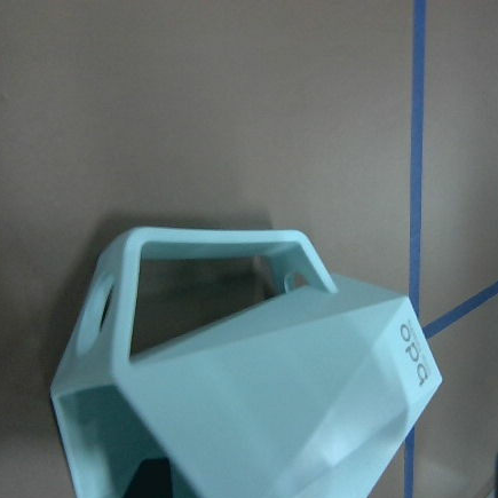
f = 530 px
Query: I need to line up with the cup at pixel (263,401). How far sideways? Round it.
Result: left: 2 cm
